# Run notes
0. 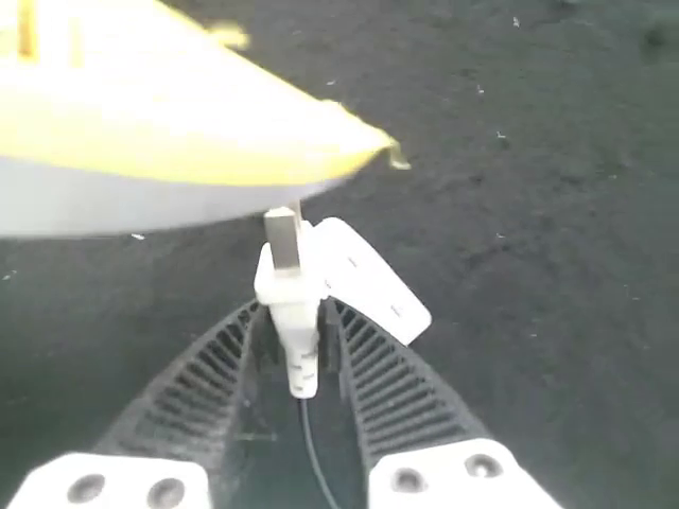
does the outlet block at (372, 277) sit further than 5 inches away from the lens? Yes.
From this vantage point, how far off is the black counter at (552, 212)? About 7.8 inches.
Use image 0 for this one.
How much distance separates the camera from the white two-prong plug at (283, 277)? About 4.5 inches.
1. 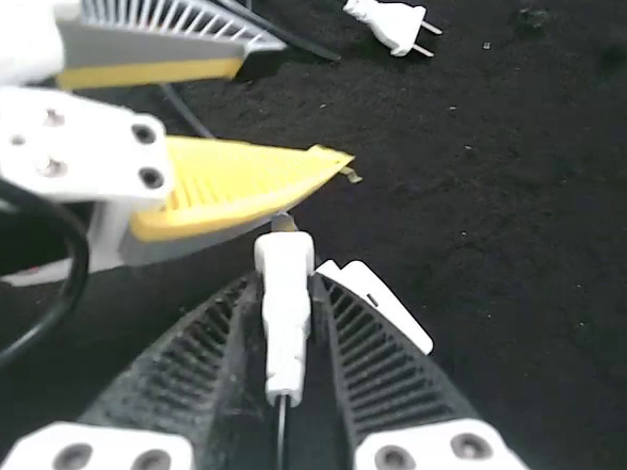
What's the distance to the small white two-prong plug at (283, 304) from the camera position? About 4.6 inches.
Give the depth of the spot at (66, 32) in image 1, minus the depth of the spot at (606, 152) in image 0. -4.0 inches.
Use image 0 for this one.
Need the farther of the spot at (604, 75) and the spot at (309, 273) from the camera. The spot at (604, 75).
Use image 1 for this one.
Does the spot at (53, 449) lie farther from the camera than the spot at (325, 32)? No.
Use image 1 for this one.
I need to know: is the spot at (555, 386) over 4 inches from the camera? Yes.
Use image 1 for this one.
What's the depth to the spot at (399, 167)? About 9.3 inches.
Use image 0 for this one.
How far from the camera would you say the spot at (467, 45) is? About 8.6 inches.
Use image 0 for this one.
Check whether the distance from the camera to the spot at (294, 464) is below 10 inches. Yes.
